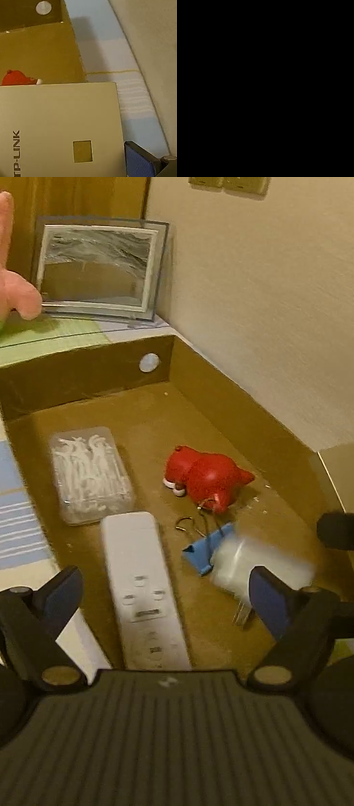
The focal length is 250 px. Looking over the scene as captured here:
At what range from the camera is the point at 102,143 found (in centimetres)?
13.4

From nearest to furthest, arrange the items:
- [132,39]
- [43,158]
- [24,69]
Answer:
[43,158]
[24,69]
[132,39]

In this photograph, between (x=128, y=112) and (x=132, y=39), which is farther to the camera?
(x=132, y=39)

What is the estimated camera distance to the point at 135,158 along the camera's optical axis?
0.390 ft

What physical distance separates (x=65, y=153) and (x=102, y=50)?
0.856 feet

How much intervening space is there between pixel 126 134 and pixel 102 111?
14.5cm

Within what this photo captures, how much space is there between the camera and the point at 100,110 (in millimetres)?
140

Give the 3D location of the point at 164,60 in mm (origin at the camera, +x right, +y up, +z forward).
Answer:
(82, 30, 263)

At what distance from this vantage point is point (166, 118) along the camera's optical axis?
26.8 cm

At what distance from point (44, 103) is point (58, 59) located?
22.2cm

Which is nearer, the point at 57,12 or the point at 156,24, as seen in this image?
the point at 156,24

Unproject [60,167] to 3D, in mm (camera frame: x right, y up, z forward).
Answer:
(-14, -40, 125)

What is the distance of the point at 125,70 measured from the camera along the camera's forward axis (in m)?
0.343

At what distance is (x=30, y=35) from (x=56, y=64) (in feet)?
0.276

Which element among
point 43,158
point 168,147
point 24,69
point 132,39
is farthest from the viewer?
point 132,39

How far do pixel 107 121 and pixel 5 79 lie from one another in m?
0.186

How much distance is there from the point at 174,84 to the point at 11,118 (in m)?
0.172

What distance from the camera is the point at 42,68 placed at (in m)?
0.340

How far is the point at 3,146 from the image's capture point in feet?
0.403

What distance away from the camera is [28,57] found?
14.00 inches

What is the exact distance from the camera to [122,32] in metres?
0.402

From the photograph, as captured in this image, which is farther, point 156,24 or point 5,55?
point 5,55

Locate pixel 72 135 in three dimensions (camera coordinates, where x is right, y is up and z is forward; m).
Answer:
(-0.008, -0.024, 0.132)
